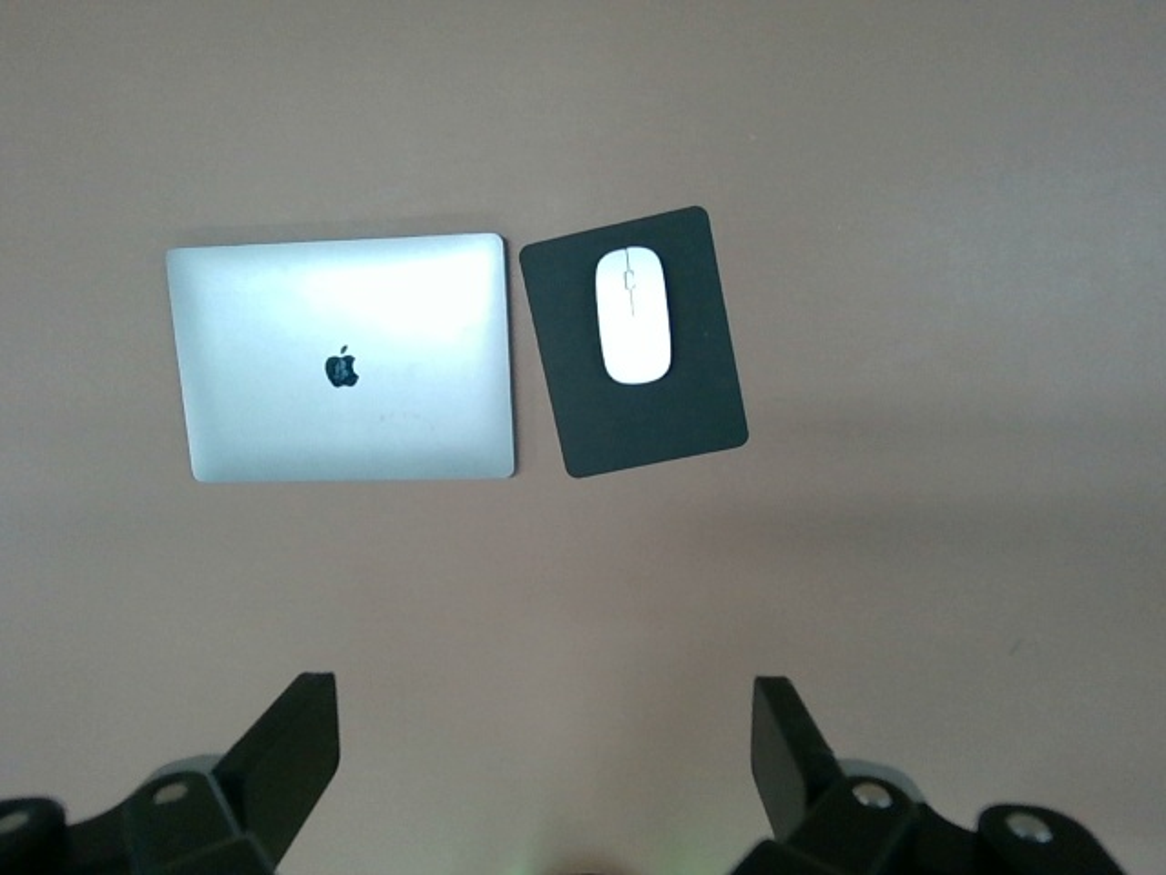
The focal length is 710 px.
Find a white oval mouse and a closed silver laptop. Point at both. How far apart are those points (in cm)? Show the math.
White oval mouse: pixel (634, 316), depth ≈ 58.3 cm
Closed silver laptop: pixel (343, 360), depth ≈ 62.2 cm
Difference across the image ≈ 25.7 cm
Depth difference = 62.2 - 58.3 = 3.9 cm
Straight-line distance = √(difference across the image² + depth difference²) = √(25.7² + 3.9²) = 26.0 cm
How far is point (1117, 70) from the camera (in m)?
0.555
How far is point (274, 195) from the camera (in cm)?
61.0
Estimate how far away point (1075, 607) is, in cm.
62.7
